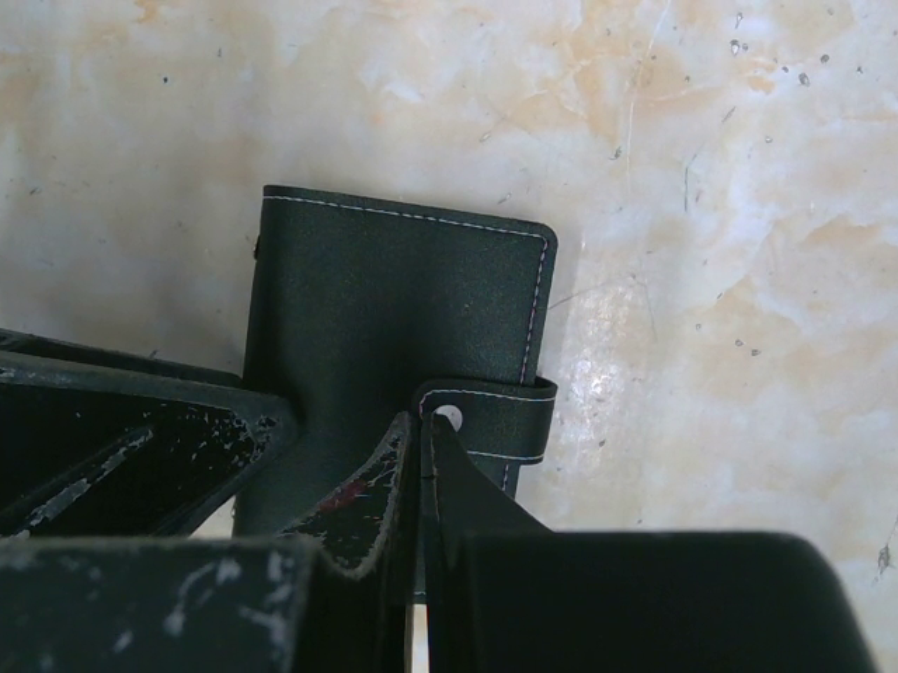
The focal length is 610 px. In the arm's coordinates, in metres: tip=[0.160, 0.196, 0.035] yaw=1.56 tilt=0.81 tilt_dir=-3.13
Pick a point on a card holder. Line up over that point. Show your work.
Card holder: pixel (393, 310)
Spot straight below the gripper: (428, 406)
Offset right in the picture ≈ -0.008 m
Offset up in the picture ≈ 0.027 m
Picture right, in the arm's axes = (cos(yaw), sin(yaw)) = (cos(1.56), sin(1.56)) = (0.011, 1.000)
Picture up, in the arm's axes = (-sin(yaw), cos(yaw)) = (-1.000, 0.011)
Move = offset right × picture right + offset up × picture up = -0.008 × (0.011, 1.000) + 0.027 × (-1.000, 0.011) = (-0.027, -0.008) m
Target = tip + move = (0.160, 0.196) + (-0.027, -0.008) = (0.133, 0.188) m
Distance to move = √((-0.027)² + (-0.008)²) = 0.028 m
Already lined up (within 0.02 m)? 0.028 ≥ 0.02, so no
